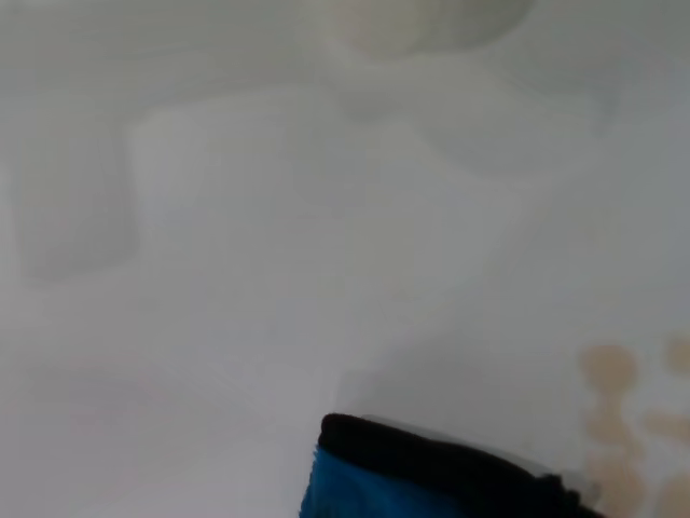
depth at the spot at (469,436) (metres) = 0.20
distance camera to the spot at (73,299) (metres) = 0.23
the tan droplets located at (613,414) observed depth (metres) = 0.19
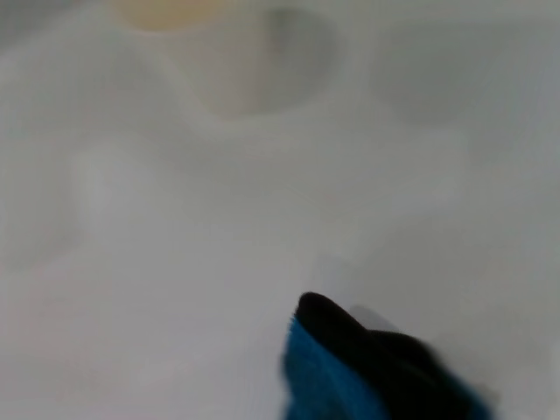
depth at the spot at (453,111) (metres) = 0.25
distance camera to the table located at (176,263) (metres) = 0.25
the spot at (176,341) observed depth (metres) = 0.23
